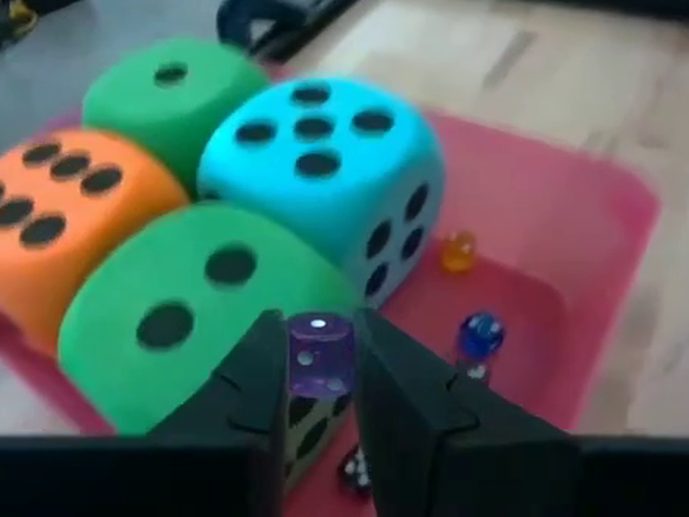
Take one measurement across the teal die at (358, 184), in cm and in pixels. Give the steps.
True size ≈ 9.8 cm
Endpoints: (239, 107), (430, 230)
Size in pixels = √((430 − 239)² + (230 − 107)²) = 227 px
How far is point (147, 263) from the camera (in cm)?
16.5
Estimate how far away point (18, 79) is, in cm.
230.9
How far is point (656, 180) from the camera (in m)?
0.266
